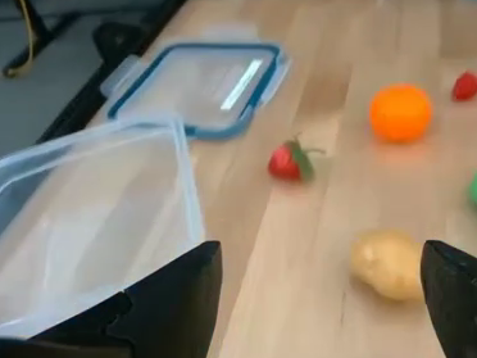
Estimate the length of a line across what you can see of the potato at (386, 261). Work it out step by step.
Physical size ~ 4.4 cm
Edges: (386, 230), (386, 299)
Size in the image = 299 - 230 = 69 px
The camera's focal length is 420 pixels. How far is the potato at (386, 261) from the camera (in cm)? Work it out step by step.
Depth = focal length * physical size / size in the image = 420 * 4.4 / 69 = 26.8 cm
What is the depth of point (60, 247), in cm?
34.8
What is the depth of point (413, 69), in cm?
44.2
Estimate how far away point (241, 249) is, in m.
0.320
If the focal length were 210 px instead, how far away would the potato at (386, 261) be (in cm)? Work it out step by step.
Depth = focal length * physical size / size in the image = 210 * 4.4 / 69 = 13.4 cm
